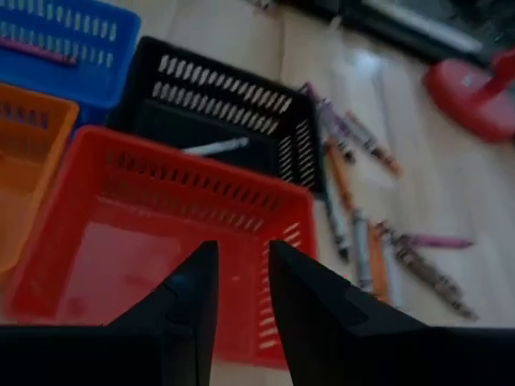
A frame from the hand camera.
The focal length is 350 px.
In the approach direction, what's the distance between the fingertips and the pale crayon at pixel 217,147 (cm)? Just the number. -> 19.2
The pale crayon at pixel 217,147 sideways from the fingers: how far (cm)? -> left: 0.5
